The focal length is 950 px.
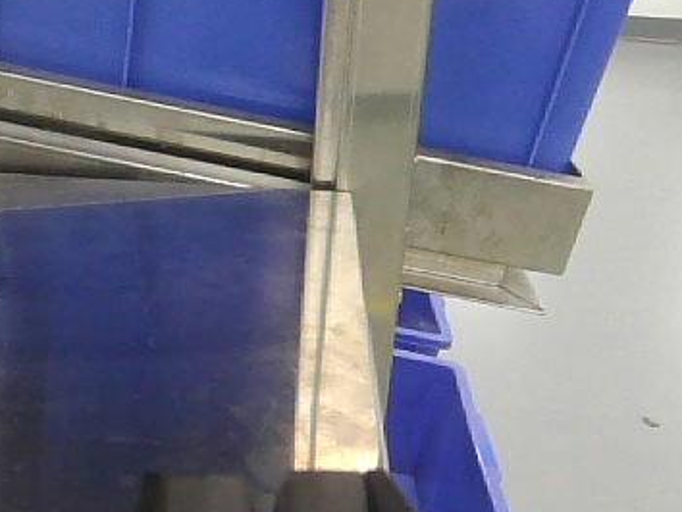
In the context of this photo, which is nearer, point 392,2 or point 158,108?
point 392,2

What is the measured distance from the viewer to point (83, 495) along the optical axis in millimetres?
312

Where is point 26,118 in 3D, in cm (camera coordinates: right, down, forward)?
(-20.9, -9.2, 62.3)

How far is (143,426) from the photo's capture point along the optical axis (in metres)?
0.353

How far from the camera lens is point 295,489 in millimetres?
107

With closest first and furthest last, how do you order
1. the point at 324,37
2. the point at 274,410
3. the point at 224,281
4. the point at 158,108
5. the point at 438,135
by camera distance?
the point at 274,410 < the point at 224,281 < the point at 324,37 < the point at 158,108 < the point at 438,135

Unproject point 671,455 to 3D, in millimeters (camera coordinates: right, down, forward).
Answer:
(612, 373, 1839)

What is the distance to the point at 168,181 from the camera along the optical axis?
618mm

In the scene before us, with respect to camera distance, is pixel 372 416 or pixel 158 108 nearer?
pixel 372 416

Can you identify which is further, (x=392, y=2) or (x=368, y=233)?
(x=368, y=233)

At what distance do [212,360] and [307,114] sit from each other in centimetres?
26.3

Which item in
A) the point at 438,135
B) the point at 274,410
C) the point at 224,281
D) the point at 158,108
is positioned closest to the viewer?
the point at 274,410

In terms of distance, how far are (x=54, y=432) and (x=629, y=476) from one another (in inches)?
62.21

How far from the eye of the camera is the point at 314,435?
36.0cm

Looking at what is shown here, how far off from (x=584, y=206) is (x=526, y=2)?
0.145 meters

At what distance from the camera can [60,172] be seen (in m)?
0.616

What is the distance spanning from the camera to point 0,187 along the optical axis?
0.577 metres

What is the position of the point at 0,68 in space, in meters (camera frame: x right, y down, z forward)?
(-0.219, -0.121, 0.604)

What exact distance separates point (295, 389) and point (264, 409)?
0.020 m

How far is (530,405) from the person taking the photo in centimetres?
195.9

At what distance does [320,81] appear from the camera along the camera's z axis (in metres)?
0.572

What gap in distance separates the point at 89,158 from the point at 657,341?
1.896m

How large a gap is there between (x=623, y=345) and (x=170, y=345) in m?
1.975
